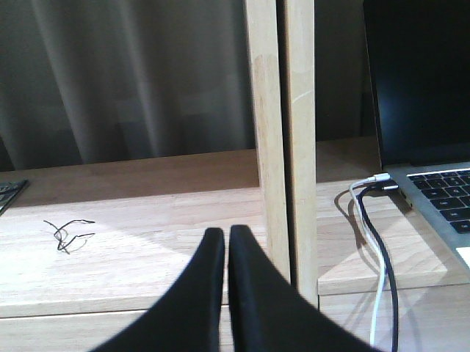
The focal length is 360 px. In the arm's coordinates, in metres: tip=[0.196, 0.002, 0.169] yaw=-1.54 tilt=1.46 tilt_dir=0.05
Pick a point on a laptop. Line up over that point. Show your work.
Laptop: pixel (416, 38)
Going straight down, the gripper lands at: (227, 251)
Offset right in the picture ≈ 0.239 m
Offset up in the picture ≈ 0.378 m
Picture right, in the arm's axes = (cos(yaw), sin(yaw)) = (cos(-1.54), sin(-1.54)) = (0.031, -1.000)
Picture up, in the arm's axes = (-sin(yaw), cos(yaw)) = (1.000, 0.031)
Move = offset right * picture right + offset up * picture up = 0.239 * (0.031, -1.000) + 0.378 * (1.000, 0.031) = (0.385, -0.227) m
New position = tip + move = (0.196, 0.002) + (0.385, -0.227) = (0.581, -0.225) m
Distance to move = sqrt(0.385^2 + (-0.227)^2) = 0.447 m
Already lined up (within 0.02 m)? 0.447 >= 0.02, so no
